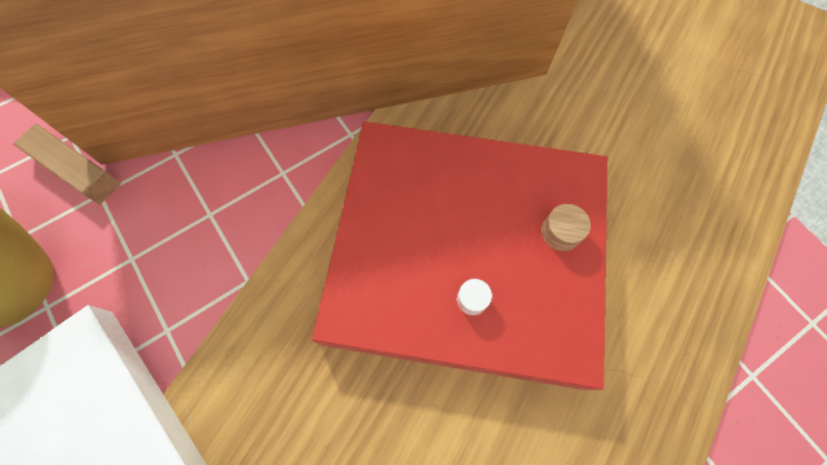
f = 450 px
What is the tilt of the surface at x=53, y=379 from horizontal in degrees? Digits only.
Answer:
0
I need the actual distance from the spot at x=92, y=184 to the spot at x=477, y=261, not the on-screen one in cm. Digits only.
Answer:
23
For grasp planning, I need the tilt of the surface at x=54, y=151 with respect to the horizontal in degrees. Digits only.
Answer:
0
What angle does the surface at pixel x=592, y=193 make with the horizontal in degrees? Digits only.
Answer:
0
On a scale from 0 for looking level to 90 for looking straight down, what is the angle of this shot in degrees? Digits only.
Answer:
70
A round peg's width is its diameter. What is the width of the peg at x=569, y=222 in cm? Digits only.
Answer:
2
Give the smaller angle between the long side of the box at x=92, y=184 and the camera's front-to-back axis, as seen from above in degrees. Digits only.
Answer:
58
